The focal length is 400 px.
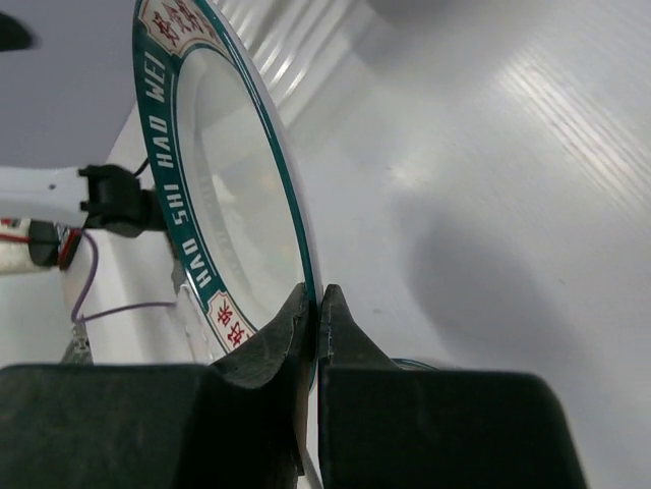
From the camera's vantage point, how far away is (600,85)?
279 millimetres

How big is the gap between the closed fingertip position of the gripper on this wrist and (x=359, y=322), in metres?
0.263

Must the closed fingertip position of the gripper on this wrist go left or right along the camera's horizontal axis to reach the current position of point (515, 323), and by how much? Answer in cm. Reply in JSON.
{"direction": "right", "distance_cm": 14.4}

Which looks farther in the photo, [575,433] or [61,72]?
[61,72]

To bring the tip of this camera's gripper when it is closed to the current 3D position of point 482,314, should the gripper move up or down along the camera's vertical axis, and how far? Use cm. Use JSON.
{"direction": "down", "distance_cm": 3.9}

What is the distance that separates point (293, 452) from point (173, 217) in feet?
0.730

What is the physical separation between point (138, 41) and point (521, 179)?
27.4cm

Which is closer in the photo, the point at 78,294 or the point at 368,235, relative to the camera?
the point at 368,235

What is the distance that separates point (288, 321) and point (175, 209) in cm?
18.8

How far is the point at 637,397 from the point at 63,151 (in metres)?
0.949

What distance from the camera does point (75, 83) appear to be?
0.692 metres

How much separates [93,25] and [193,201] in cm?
56.8

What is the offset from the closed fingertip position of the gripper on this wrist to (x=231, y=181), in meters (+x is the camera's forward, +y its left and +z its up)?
(0.078, 0.053, 0.053)

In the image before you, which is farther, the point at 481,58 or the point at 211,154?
the point at 481,58

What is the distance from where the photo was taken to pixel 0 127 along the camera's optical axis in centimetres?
69.5

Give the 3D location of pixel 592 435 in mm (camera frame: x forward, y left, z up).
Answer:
(268, -176, -131)

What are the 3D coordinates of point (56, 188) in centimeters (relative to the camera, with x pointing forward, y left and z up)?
(47.8, 33.5, 6.5)

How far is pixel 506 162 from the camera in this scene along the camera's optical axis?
0.319 m

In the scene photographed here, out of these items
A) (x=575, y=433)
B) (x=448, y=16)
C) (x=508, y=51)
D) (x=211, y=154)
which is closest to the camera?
(x=211, y=154)

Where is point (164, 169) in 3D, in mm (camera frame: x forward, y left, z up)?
(254, 108, 46)

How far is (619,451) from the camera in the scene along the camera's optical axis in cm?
25.8

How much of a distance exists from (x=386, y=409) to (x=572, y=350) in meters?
0.304

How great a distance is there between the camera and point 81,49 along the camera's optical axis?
651 mm

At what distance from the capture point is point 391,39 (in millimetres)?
400

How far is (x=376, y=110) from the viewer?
1.332 feet

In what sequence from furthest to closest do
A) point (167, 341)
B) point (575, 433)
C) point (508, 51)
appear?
point (167, 341)
point (508, 51)
point (575, 433)

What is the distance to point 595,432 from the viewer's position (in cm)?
26.7
